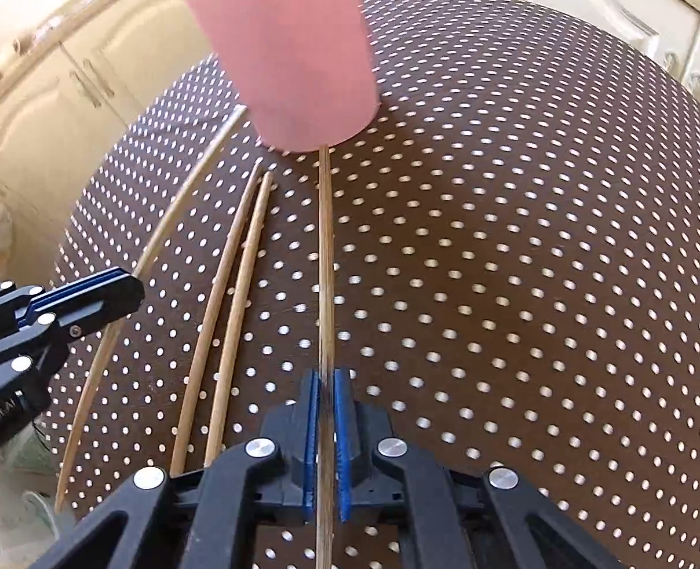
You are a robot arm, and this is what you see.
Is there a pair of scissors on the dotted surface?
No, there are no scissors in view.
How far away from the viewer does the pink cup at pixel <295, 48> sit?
13.5 cm
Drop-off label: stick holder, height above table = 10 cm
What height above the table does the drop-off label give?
10 cm
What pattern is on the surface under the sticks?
It has rows of small white dots on a dark brown background.
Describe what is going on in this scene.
A black gripper with blue-lined jaws is holding a thin wooden stick above a brown dotted surface, with more sticks lying to the left. A pink container stands at the top, and another black gripper reaches in from the left. Cream-coloured cabinets are visible in the background.
